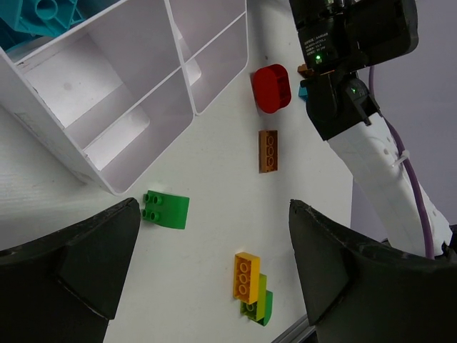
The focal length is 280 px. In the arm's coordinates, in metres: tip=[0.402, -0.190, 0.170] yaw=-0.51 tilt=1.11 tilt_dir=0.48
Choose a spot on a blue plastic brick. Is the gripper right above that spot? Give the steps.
Blue plastic brick: at (33, 17)
Spot straight below the gripper: (92, 187)
Offset right in the image ≈ -0.058 m
Offset up in the image ≈ 0.108 m
Image right, in the arm's axes = (cos(yaw), sin(yaw)) = (cos(-0.51), sin(-0.51)) = (0.873, -0.488)
Image up, in the arm's axes = (-sin(yaw), cos(yaw)) = (0.488, 0.873)
Move = offset right × image right + offset up × image up = -0.058 × (0.873, -0.488) + 0.108 × (0.488, 0.873) = (0.002, 0.123) m
Target = tip + move = (0.402, -0.190) + (0.002, 0.123) = (0.404, -0.067) m
Distance to move = √(0.002² + 0.123²) = 0.123 m
Lined up (within 0.02 m)? 0.123 ≥ 0.02, so no
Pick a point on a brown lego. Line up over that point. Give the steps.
Brown lego: at (267, 137)
Spot straight below the gripper: (92, 187)
Offset right in the image ≈ 0.252 m
Offset up in the image ≈ 0.060 m
Image right, in the arm's axes = (cos(yaw), sin(yaw)) = (cos(-0.51), sin(-0.51)) = (0.873, -0.488)
Image up, in the arm's axes = (-sin(yaw), cos(yaw)) = (0.488, 0.873)
Move = offset right × image right + offset up × image up = 0.252 × (0.873, -0.488) + 0.060 × (0.488, 0.873) = (0.249, -0.071) m
Target = tip + move = (0.402, -0.190) + (0.249, -0.071) = (0.651, -0.261) m
Distance to move = √(0.249² + (-0.071)²) = 0.259 m
Lined up to begin with (within 0.02 m)? 0.259 ≥ 0.02, so no
